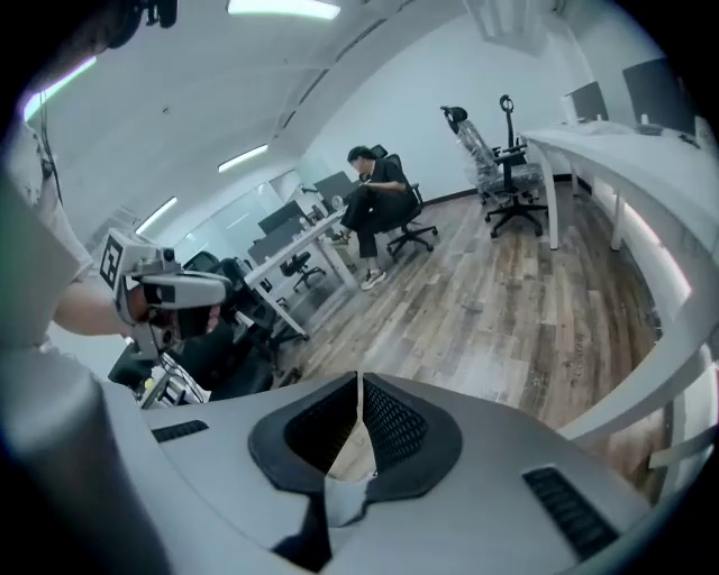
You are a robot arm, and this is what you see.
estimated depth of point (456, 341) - 31.6 inches.
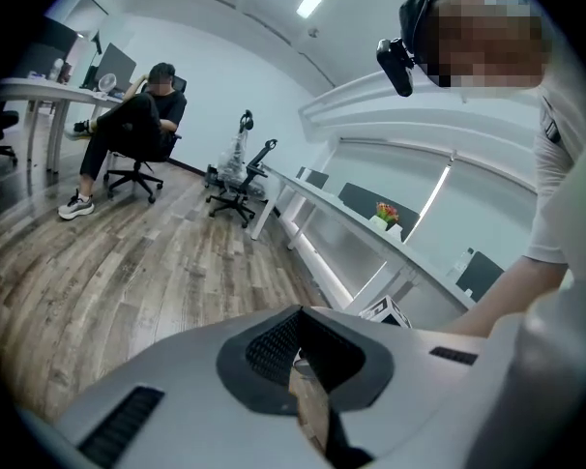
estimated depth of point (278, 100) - 87.0 inches.
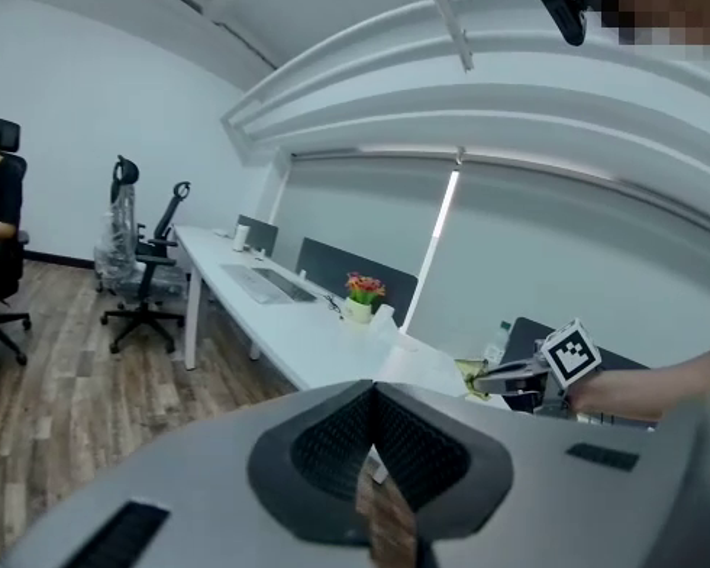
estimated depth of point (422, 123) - 42.1 inches.
